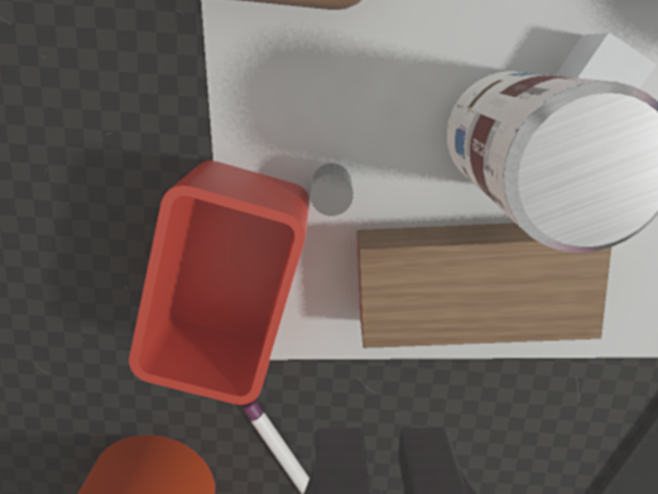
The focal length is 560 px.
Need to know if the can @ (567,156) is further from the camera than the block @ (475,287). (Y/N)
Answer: N.
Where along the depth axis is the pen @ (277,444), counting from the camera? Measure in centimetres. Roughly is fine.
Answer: It's about 39 cm away.
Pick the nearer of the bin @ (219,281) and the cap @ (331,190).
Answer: The cap sits closer.
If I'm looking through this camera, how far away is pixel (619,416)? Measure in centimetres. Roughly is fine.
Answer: Close to 39 cm.
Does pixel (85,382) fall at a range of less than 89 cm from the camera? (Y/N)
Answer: Y.
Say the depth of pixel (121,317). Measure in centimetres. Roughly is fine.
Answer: 37 cm from the camera.
